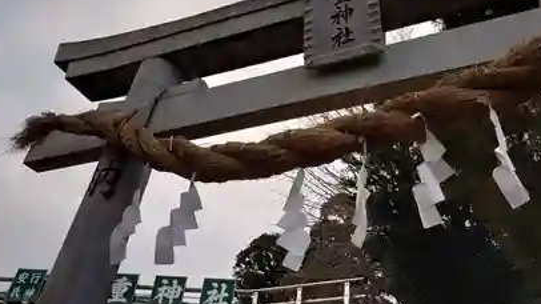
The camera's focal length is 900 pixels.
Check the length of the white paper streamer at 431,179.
Judging from the image, the white paper streamer at 431,179 is about 1.4 feet long.
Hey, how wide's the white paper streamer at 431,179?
Width-wise, the white paper streamer at 431,179 comes in at 0.4 feet.
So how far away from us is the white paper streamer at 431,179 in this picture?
Looking through the camera, the white paper streamer at 431,179 is about 11.4 feet away.
